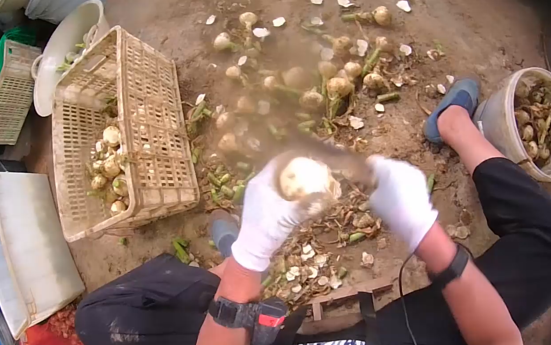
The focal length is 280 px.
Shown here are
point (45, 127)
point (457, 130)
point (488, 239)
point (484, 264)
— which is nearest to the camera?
point (484, 264)

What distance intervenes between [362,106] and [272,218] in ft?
1.595

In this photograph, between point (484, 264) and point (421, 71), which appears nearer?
point (484, 264)

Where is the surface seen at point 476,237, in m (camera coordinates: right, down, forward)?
(0.546, 0.157, 0.583)

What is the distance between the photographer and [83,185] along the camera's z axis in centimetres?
70.0

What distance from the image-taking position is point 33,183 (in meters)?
0.894

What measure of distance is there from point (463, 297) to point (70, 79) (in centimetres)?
109.5

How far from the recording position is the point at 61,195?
616 mm

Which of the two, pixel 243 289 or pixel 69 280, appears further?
pixel 69 280

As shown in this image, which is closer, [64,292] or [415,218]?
[415,218]

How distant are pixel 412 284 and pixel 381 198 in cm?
43.3

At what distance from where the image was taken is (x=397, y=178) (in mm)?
327

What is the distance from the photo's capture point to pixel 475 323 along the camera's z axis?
9.55 inches

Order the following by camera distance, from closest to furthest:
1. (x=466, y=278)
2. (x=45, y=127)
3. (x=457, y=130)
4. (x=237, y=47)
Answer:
(x=466, y=278)
(x=457, y=130)
(x=237, y=47)
(x=45, y=127)

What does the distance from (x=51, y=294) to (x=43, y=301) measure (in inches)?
2.52

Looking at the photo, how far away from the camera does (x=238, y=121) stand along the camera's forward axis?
0.759 meters

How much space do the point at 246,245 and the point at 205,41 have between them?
74.7 cm

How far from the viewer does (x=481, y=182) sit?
0.425 m

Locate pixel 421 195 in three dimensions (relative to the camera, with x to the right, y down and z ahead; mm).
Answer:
(194, 26, 330)

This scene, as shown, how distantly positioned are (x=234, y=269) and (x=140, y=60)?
0.635m

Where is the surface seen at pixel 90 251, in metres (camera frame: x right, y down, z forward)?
(-0.763, 0.292, 0.905)

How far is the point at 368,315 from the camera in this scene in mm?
420

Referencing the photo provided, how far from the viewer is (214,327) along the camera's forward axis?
30.1 cm
